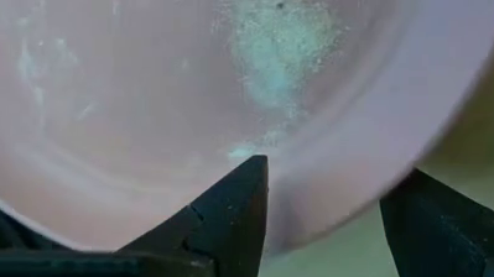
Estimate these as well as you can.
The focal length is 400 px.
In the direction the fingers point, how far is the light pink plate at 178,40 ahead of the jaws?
2.5 cm

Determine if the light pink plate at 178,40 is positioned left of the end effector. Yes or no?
yes

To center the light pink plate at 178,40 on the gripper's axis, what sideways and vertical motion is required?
left: 4.5 cm, up: 3.2 cm

